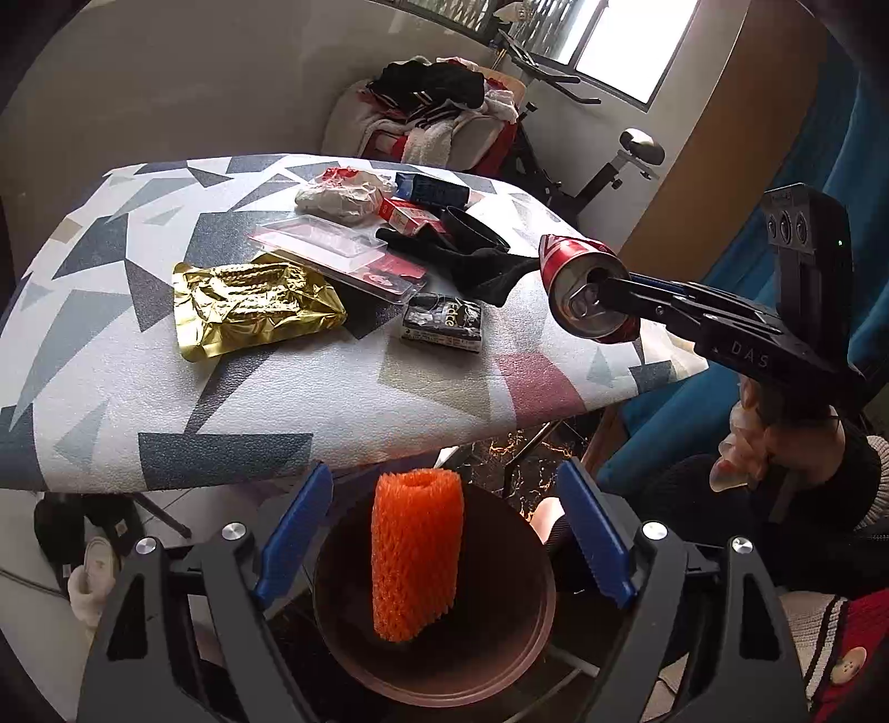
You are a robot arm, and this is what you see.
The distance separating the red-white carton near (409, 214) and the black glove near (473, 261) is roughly 10.8 centimetres.
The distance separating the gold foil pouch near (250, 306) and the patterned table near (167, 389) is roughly 8.6 centimetres.
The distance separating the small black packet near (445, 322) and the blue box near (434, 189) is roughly 23.6 centimetres.
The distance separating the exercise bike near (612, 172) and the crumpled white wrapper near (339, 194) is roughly 127.9 centimetres.
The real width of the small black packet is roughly 6.3 centimetres.
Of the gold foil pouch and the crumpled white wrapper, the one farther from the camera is the crumpled white wrapper.
